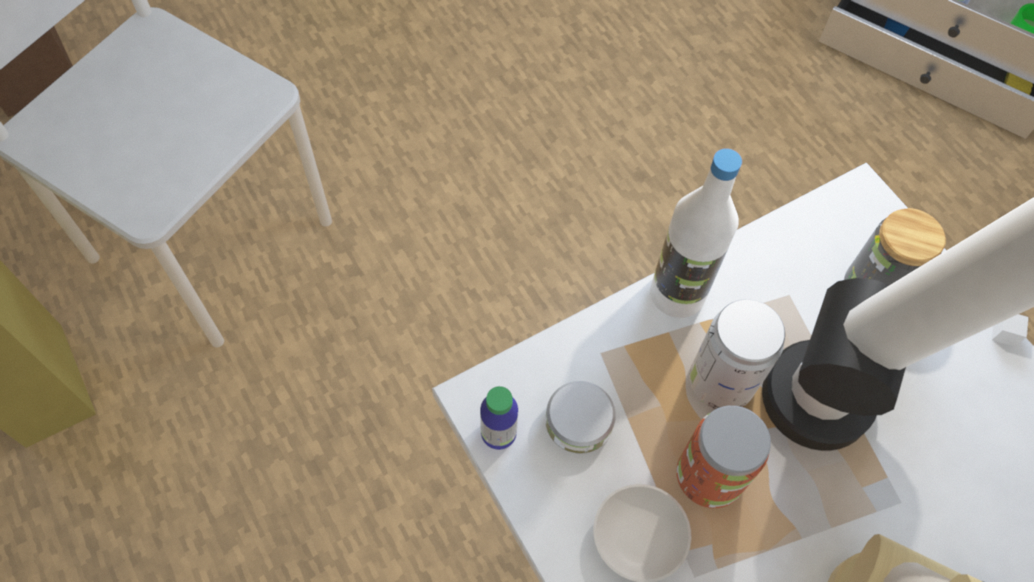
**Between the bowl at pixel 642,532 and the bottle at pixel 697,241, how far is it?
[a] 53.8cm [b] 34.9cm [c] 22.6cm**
b

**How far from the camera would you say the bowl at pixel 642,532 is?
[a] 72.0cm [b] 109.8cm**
b

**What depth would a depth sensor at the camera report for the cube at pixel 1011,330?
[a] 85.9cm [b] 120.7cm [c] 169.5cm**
b

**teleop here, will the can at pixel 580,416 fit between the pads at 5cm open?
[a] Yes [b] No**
b

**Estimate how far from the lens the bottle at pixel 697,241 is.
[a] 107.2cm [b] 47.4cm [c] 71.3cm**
a

